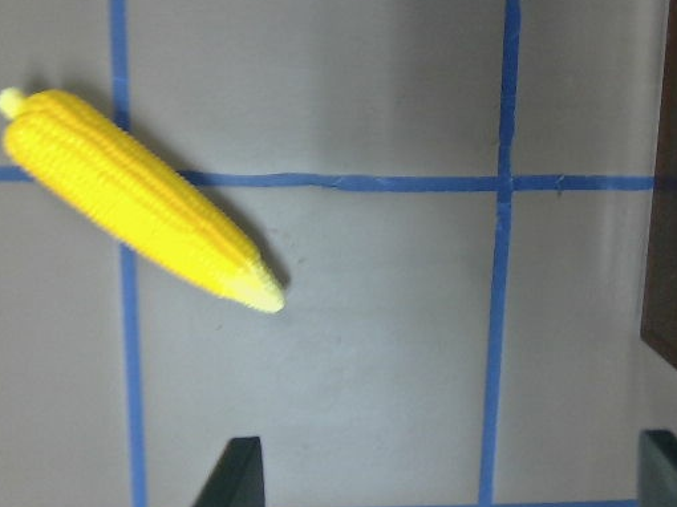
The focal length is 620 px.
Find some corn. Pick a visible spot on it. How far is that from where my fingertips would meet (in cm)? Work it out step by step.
Where the fingertips would meet: pixel (445, 447), depth ≈ 16.0 cm
Corn: pixel (59, 138), depth ≈ 34.4 cm
Ahead = object depth - fingertip depth = 34.4 - 16.0 = 18.4 cm
Right of the fingertips ≈ -20.2 cm
Down from the fingertips ≈ -10.7 cm
Total distance = √(ahead² + right² + down²) = √(18.4² + (-20.2)² + (-10.7)²) = 29.3 cm
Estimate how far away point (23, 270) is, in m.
0.40
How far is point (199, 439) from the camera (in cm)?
42.8
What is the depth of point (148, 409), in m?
0.42
